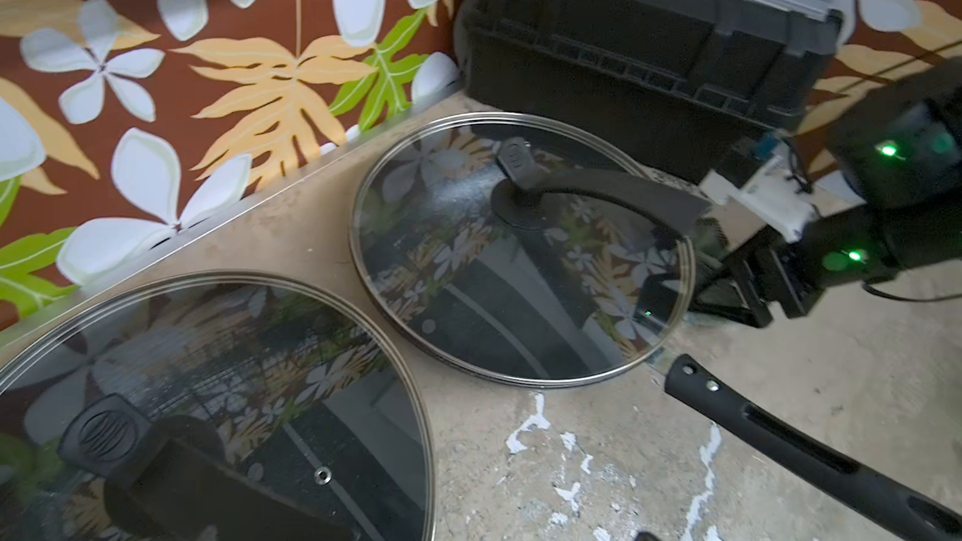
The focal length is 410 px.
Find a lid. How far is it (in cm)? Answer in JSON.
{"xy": [553, 304], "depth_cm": 32.6}
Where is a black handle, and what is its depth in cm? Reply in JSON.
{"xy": [902, 509], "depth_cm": 23.4}
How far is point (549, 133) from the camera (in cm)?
45.7
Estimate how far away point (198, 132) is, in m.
0.45
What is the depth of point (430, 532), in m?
0.24
